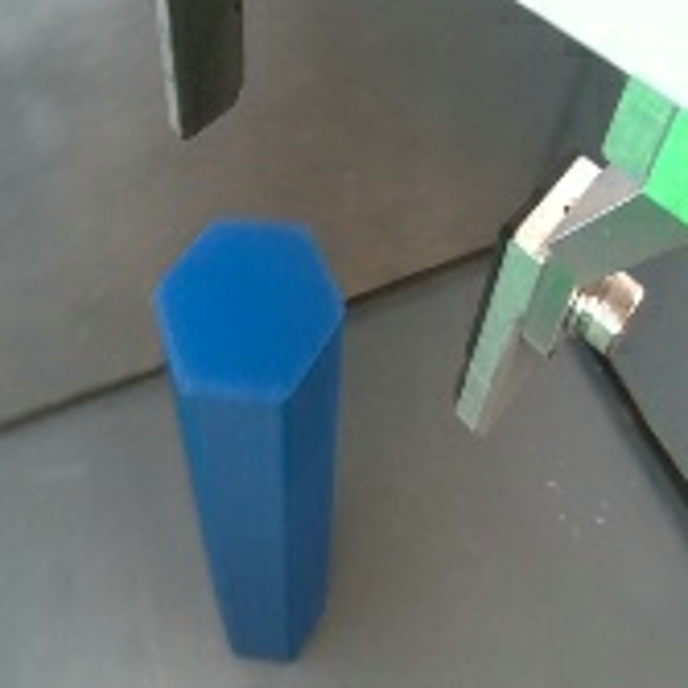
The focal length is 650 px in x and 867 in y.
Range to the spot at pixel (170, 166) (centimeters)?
32.2 cm.

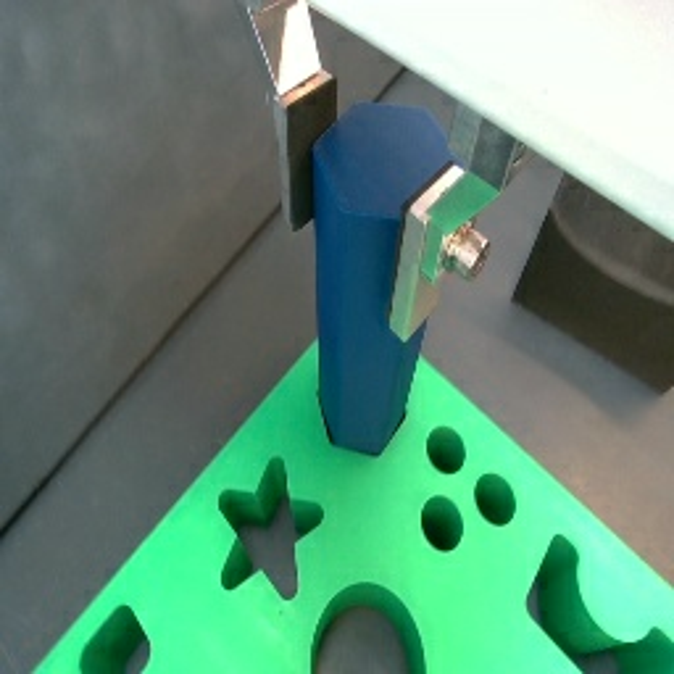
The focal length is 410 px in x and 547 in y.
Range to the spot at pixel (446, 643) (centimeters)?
19.1 cm.

